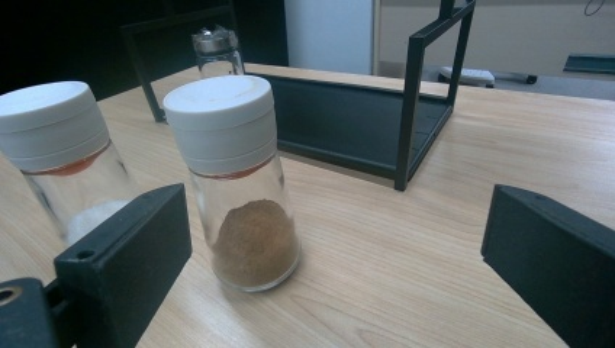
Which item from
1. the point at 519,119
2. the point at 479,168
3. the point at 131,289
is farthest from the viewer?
the point at 519,119

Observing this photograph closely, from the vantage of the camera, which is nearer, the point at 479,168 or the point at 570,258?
the point at 570,258

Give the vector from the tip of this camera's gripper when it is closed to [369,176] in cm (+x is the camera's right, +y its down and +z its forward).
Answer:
(6.3, -0.4, 25.3)

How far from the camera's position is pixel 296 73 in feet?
2.403

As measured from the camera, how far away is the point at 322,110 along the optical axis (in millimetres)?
509

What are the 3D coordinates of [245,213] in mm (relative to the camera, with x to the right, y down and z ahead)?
(-39, 25, 199)

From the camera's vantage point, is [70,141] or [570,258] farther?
[70,141]

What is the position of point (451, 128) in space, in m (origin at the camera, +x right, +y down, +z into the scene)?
(0.204, -0.065, 0.444)

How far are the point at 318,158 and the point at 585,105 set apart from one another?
416 millimetres

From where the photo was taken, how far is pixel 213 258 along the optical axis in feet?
0.760

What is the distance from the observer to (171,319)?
232 mm

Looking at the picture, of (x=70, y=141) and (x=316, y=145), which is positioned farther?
(x=316, y=145)

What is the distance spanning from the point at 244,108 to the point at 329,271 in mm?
156

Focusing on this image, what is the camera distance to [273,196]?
206mm

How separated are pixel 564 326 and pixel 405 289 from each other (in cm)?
17.0

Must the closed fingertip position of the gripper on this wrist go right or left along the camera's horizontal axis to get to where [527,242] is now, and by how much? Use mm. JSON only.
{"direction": "right", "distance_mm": 48}

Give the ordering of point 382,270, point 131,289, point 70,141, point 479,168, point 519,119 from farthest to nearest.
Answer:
point 519,119 > point 479,168 > point 382,270 > point 70,141 > point 131,289

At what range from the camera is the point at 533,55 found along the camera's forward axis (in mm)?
1370

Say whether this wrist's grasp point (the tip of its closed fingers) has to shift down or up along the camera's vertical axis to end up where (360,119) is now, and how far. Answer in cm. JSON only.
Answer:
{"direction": "up", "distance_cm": 8.7}

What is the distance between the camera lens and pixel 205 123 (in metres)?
0.159

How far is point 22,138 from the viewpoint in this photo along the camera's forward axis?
0.554 ft

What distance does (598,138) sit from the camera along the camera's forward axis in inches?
15.38

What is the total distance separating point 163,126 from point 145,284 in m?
0.524

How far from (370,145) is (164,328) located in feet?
0.954

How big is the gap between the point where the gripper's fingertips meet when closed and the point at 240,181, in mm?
88

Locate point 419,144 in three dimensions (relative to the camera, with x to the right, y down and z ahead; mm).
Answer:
(140, -37, 392)

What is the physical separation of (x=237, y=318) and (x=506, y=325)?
18.4 centimetres
